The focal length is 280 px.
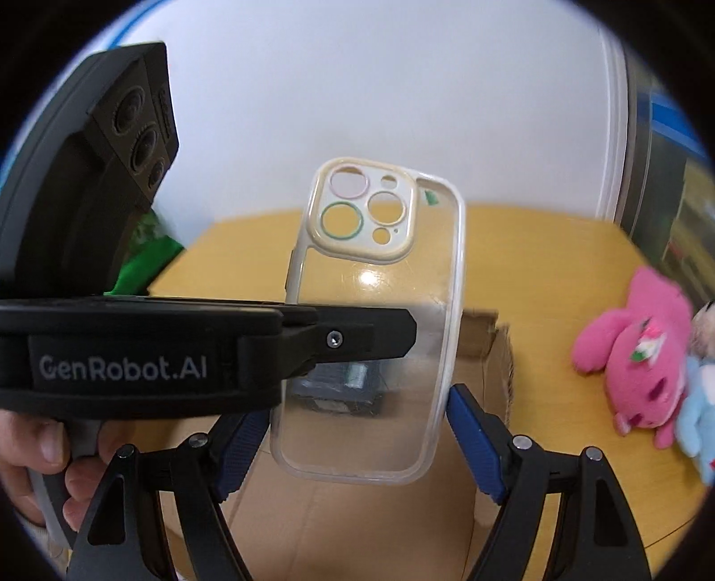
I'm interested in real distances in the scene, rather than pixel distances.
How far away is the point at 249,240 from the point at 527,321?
2.364 ft

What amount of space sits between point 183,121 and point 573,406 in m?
1.220

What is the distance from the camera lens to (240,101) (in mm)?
573

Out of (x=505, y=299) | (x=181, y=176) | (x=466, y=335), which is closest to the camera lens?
(x=466, y=335)

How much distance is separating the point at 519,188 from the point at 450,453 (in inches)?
26.94

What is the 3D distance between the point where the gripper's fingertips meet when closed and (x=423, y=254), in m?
0.072

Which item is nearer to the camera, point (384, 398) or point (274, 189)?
point (384, 398)

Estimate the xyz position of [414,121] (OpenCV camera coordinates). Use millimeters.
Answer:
(137, -467, 557)

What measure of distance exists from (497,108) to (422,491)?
2.513 feet

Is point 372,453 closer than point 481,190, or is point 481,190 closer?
point 372,453

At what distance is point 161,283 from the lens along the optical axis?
68.8cm

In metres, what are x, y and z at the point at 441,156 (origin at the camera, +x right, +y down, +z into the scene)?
(0.211, -0.394, 0.608)

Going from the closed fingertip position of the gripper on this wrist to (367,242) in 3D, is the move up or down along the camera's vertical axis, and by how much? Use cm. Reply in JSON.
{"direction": "up", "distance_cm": 6.9}

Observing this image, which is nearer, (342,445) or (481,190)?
(342,445)

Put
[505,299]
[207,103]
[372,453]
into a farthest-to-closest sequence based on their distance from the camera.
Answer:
[207,103]
[505,299]
[372,453]

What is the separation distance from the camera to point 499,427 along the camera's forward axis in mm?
83

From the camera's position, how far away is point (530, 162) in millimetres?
540

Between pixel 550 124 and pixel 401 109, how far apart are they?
0.392 m

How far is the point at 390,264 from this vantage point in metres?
0.135

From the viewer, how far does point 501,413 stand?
8.89 inches

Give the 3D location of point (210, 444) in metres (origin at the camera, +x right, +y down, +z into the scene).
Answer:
(-0.049, 0.045, 0.072)

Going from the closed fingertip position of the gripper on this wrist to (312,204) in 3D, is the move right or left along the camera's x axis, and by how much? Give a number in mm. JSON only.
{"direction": "left", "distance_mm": 25}

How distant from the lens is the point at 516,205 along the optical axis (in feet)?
2.089

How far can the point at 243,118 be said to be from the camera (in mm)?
615

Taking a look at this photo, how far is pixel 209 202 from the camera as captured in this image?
865 mm

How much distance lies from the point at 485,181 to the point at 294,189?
560mm

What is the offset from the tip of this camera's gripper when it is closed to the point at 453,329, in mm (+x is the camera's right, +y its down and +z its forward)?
(46, -26, 2)
